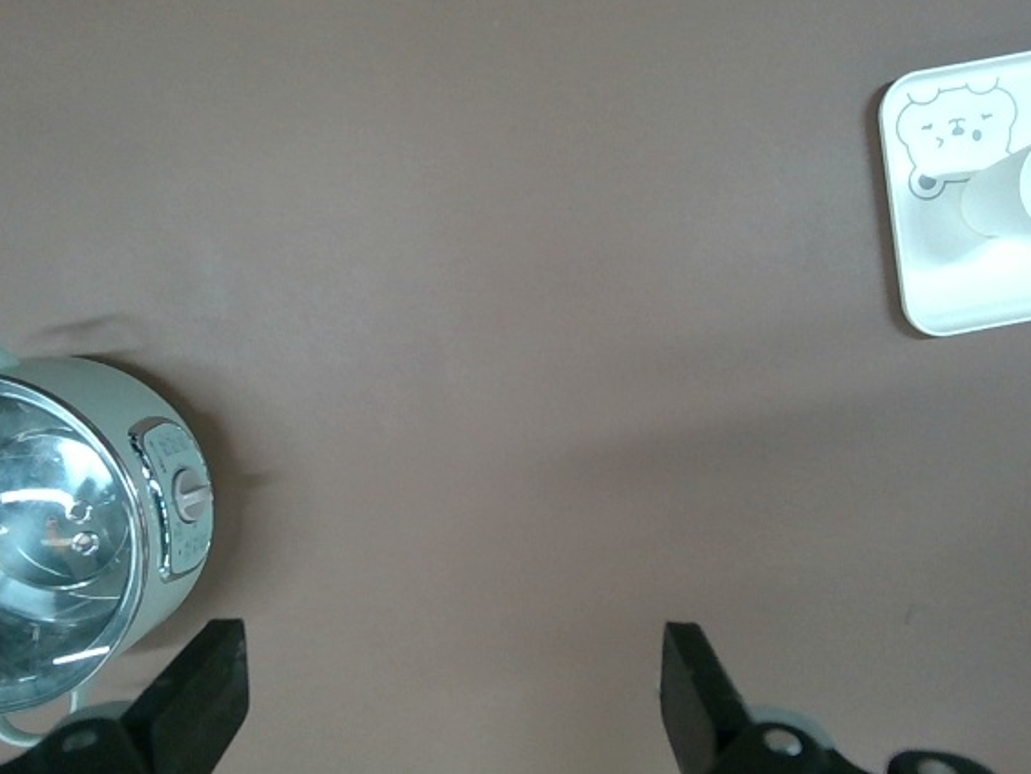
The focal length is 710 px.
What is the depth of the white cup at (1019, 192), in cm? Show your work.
True span: about 6.4 cm
Edges: (1019, 150), (1019, 234)
Apparent span = 234 - 150 = 84 px
Distance = focal length * true span / apparent span = 710 * 6.4 / 84 = 54.1 cm
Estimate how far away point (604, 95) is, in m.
0.590
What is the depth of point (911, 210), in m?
0.599
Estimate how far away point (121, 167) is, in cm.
58.9
